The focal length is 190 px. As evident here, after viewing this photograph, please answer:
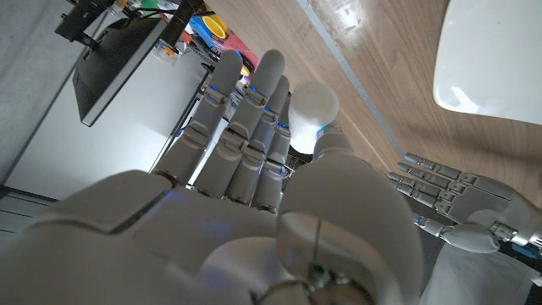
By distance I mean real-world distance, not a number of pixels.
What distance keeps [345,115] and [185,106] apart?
1935 mm

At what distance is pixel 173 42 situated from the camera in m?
0.48

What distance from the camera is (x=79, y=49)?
1529mm

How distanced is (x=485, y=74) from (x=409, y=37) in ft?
0.30

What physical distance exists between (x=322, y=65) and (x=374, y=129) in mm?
235

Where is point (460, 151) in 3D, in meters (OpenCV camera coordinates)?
(0.400, -0.011, 0.389)

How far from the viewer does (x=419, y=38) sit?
0.789 feet

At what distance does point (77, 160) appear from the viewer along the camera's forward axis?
173.8 cm

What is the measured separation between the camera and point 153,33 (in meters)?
0.56

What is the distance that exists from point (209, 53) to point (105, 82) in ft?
1.58

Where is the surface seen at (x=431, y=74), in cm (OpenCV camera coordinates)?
(24.1, -11.2, 27.5)

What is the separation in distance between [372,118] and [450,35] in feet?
0.92

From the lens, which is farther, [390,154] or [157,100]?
[157,100]

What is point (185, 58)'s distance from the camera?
198.3 cm

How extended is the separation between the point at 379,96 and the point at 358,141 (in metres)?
0.29

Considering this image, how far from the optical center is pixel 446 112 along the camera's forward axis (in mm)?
320

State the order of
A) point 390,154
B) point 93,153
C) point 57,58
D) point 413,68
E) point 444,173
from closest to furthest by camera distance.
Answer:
point 413,68
point 444,173
point 390,154
point 57,58
point 93,153

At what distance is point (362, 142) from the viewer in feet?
2.11

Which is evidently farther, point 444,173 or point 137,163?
point 137,163

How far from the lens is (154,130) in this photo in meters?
1.98

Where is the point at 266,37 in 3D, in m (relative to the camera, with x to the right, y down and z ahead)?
(-0.002, -0.251, 0.428)

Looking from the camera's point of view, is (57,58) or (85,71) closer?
(85,71)

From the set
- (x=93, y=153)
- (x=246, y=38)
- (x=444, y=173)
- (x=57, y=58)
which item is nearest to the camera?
(x=444, y=173)
